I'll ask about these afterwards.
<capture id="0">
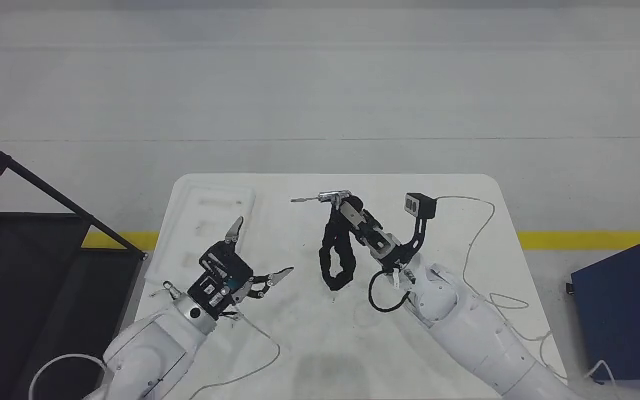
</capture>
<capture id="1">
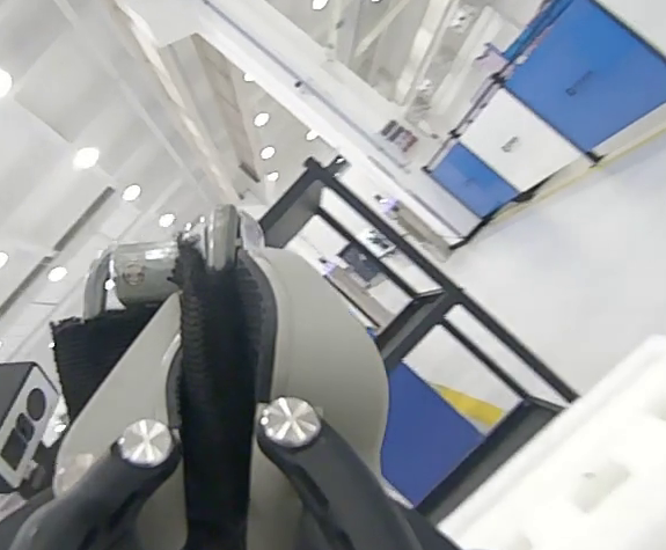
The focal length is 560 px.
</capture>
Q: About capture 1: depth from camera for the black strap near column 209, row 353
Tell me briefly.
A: Around 0.10 metres.
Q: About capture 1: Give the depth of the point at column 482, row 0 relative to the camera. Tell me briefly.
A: About 6.63 metres.
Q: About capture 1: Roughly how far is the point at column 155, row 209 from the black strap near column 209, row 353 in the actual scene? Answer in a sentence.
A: My estimate is 7.35 metres.
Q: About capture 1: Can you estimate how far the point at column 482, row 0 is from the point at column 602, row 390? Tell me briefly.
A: Estimated: 6.99 metres.
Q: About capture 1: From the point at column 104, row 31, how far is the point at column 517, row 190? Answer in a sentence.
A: The distance is about 4.19 metres.
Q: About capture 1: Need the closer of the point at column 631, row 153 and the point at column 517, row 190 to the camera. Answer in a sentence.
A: The closer one is the point at column 631, row 153.
